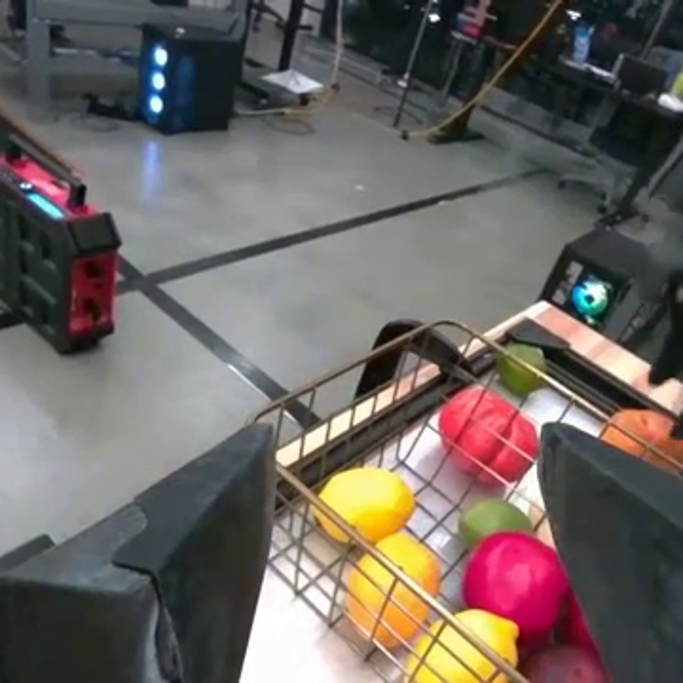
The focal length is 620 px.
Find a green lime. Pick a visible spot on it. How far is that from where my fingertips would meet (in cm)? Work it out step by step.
Where the fingertips would meet: pixel (408, 455), depth ≈ 11.0 cm
Green lime: pixel (490, 518), depth ≈ 43.2 cm
Forward = object depth - fingertip depth = 43.2 - 11.0 = 32.2 cm
Right of the fingertips ≈ 8.8 cm
Down from the fingertips ≈ 10.1 cm
Distance = √(forward² + right² + down²) = √(32.2² + 8.8² + 10.1²) = 34.9 cm
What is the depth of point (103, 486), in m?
1.425
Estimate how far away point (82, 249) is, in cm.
153.3
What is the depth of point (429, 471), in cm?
51.1
